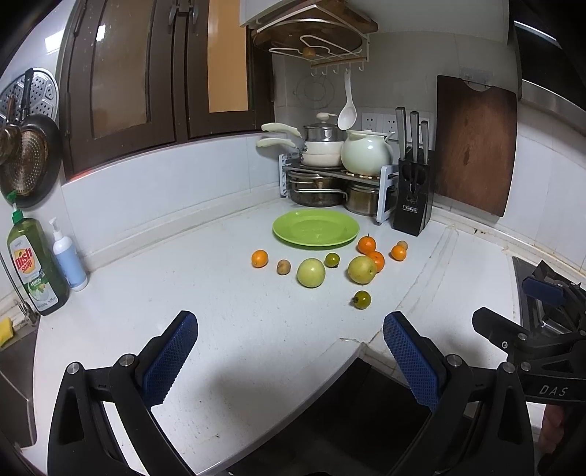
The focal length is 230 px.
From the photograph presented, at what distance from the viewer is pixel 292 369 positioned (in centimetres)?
25.0

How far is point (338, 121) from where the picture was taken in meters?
0.649

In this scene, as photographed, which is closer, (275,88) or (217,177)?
(217,177)

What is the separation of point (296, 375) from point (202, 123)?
73.2 centimetres

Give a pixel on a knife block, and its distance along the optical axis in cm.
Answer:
(412,205), 53.3 cm

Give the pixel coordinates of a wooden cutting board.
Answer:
(474, 147)

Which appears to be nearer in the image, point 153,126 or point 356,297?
point 356,297

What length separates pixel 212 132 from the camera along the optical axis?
64.9 centimetres

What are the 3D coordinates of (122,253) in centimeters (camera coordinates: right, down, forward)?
(-47.1, 1.6, 50.1)

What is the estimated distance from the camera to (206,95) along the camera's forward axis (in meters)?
0.576

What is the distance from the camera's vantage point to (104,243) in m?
0.464

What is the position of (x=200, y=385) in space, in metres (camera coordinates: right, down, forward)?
(-0.112, 0.169, 0.223)

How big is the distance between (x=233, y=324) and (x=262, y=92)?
0.812 m

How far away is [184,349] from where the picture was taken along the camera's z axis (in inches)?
3.42

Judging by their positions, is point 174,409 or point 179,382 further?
point 179,382

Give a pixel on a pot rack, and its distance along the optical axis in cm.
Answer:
[383, 188], 54.7 cm

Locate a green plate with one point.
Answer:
[316,227]

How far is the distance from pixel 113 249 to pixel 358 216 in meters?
0.738

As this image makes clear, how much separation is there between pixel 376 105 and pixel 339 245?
0.546m

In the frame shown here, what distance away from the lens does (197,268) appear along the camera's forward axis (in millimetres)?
453

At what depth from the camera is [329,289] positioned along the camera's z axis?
38.4cm

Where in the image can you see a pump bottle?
[68, 256]
